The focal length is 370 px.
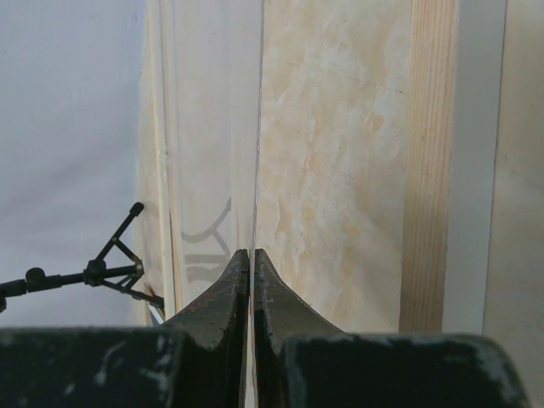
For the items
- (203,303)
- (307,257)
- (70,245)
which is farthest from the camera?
(70,245)

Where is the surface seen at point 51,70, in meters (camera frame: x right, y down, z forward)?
(-0.300, -0.182, 0.487)

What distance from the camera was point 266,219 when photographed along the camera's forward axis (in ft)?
0.753

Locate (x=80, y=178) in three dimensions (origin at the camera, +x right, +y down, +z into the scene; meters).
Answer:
(-0.323, -0.042, 0.607)

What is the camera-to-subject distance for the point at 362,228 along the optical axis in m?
0.156

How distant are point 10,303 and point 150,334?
860 mm

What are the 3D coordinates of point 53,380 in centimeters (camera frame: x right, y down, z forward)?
(-1.8, 1.5, 3.0)

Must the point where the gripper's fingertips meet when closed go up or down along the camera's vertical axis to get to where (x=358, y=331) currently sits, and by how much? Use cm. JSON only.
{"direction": "down", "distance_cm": 3.5}

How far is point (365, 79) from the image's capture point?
0.149m

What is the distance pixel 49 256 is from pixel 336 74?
69.5 centimetres

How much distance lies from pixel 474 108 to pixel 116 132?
567 millimetres

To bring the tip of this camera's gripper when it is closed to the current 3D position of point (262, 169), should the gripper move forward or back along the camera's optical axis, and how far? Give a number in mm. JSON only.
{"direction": "forward", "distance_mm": 81}

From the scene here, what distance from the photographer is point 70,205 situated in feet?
2.076

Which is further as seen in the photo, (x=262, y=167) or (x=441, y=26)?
(x=262, y=167)

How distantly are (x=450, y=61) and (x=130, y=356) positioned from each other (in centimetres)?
10.0

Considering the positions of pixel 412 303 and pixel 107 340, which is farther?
pixel 412 303

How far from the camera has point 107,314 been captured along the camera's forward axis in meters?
0.831

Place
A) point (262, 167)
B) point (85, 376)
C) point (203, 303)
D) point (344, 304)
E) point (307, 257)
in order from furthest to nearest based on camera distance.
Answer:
point (262, 167), point (307, 257), point (344, 304), point (203, 303), point (85, 376)

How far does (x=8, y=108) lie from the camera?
493mm

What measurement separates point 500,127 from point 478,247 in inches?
1.42

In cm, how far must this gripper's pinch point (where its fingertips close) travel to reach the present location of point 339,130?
6.8

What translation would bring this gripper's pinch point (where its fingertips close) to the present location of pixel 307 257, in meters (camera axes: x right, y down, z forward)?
(0.026, 0.006, 0.045)

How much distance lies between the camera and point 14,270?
659mm

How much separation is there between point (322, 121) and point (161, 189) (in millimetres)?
335

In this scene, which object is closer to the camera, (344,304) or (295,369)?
(295,369)

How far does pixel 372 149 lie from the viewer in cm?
14.9

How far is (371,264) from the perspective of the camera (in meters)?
0.154
